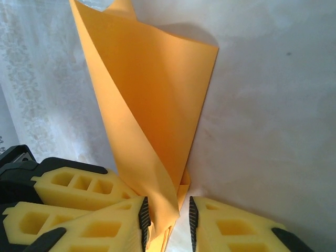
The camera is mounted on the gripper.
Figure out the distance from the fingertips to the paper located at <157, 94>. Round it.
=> 5 cm
